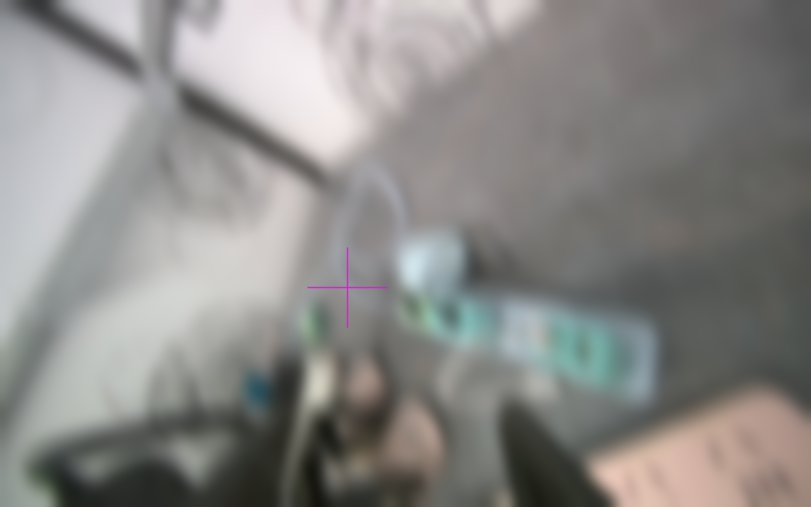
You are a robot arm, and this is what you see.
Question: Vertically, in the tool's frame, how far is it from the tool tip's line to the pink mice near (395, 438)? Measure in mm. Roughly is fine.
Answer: 186 millimetres down

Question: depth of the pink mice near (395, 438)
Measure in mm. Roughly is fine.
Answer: 275 millimetres

